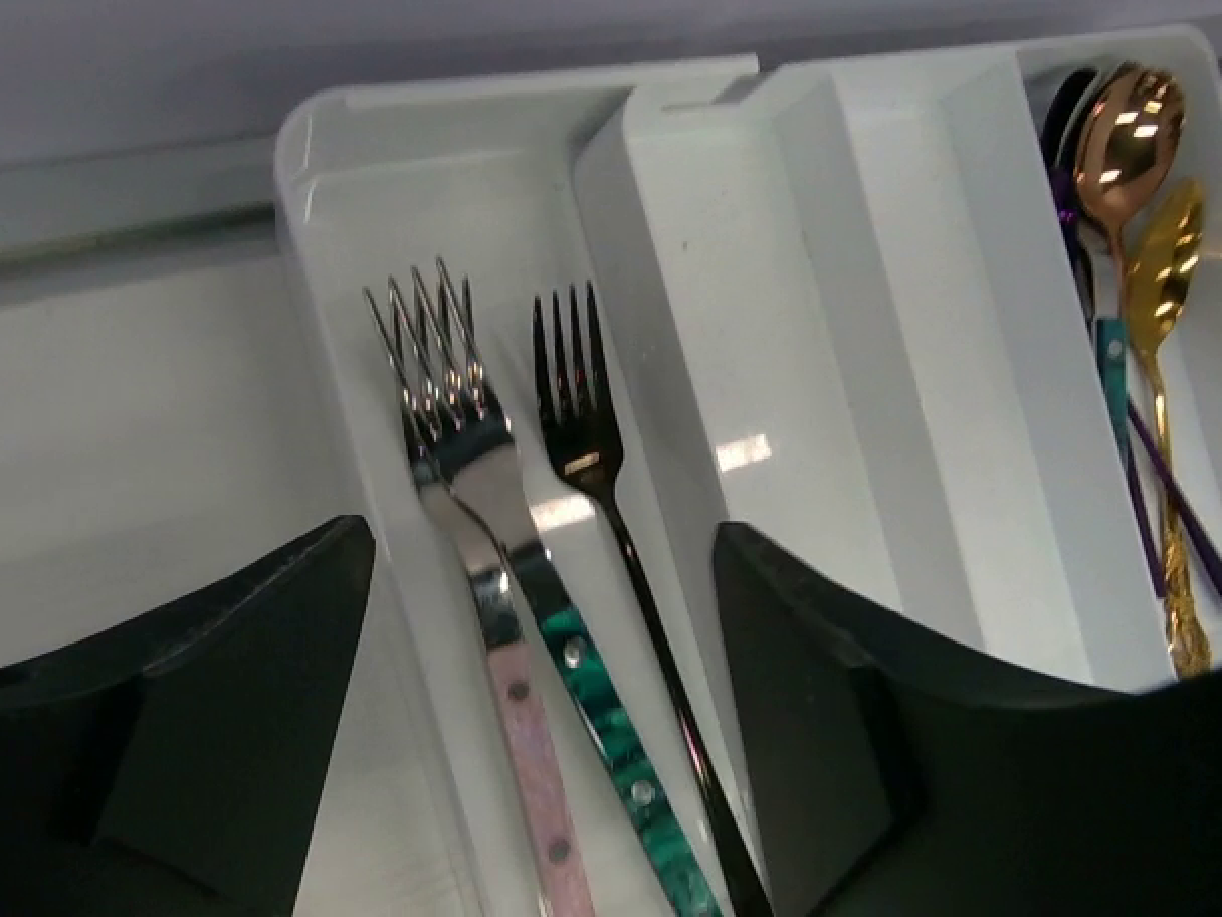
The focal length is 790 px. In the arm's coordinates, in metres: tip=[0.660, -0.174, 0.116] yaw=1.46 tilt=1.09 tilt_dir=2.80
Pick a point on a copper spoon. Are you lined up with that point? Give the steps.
Copper spoon: at (1122, 133)
Spot straight below the gripper: (448, 546)
Gap right in the picture ≈ 0.239 m
Gap up in the picture ≈ 0.156 m
Picture right, in the arm's axes = (cos(yaw), sin(yaw)) = (cos(1.46), sin(1.46)) = (0.111, 0.994)
Picture up, in the arm's axes = (-sin(yaw), cos(yaw)) = (-0.994, 0.111)
Move = gap right · picture right + gap up · picture up = 0.239 · (0.111, 0.994) + 0.156 · (-0.994, 0.111) = (-0.129, 0.255) m
Target = tip + move = (0.660, -0.174) + (-0.129, 0.255) = (0.531, 0.081) m
Distance to move = √((-0.129)² + 0.255²) = 0.286 m
Lined up (within 0.02 m)? 0.286 ≥ 0.02, so no
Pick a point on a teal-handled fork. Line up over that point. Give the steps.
Teal-handled fork: at (618, 724)
Spot straight below the gripper: (448, 546)
Gap right in the picture ≈ 0.051 m
Gap up in the picture ≈ -0.049 m
Picture right, in the arm's axes = (cos(yaw), sin(yaw)) = (cos(1.46), sin(1.46)) = (0.111, 0.994)
Picture up, in the arm's axes = (-sin(yaw), cos(yaw)) = (-0.994, 0.111)
Move = gap right · picture right + gap up · picture up = 0.051 · (0.111, 0.994) + (-0.049) · (-0.994, 0.111) = (0.054, 0.045) m
Target = tip + move = (0.660, -0.174) + (0.054, 0.045) = (0.714, -0.129) m
Distance to move = √(0.054² + 0.045²) = 0.070 m
Already lined up (within 0.02 m)? 0.070 ≥ 0.02, so no
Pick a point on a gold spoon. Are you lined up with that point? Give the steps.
Gold spoon: at (1162, 254)
Spot straight below the gripper: (448, 546)
Gap right in the picture ≈ 0.268 m
Gap up in the picture ≈ 0.116 m
Picture right, in the arm's axes = (cos(yaw), sin(yaw)) = (cos(1.46), sin(1.46)) = (0.111, 0.994)
Picture up, in the arm's axes = (-sin(yaw), cos(yaw)) = (-0.994, 0.111)
Move = gap right · picture right + gap up · picture up = 0.268 · (0.111, 0.994) + 0.116 · (-0.994, 0.111) = (-0.086, 0.279) m
Target = tip + move = (0.660, -0.174) + (-0.086, 0.279) = (0.574, 0.105) m
Distance to move = √((-0.086)² + 0.279²) = 0.292 m
Lined up (within 0.02 m)? 0.292 ≥ 0.02, so no
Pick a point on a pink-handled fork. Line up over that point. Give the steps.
Pink-handled fork: at (533, 759)
Spot straight below the gripper: (448, 546)
Gap right in the picture ≈ 0.025 m
Gap up in the picture ≈ -0.057 m
Picture right, in the arm's axes = (cos(yaw), sin(yaw)) = (cos(1.46), sin(1.46)) = (0.111, 0.994)
Picture up, in the arm's axes = (-sin(yaw), cos(yaw)) = (-0.994, 0.111)
Move = gap right · picture right + gap up · picture up = 0.025 · (0.111, 0.994) + (-0.057) · (-0.994, 0.111) = (0.059, 0.019) m
Target = tip + move = (0.660, -0.174) + (0.059, 0.019) = (0.719, -0.155) m
Distance to move = √(0.059² + 0.019²) = 0.062 m
Already lined up (within 0.02 m)? 0.062 ≥ 0.02, so no
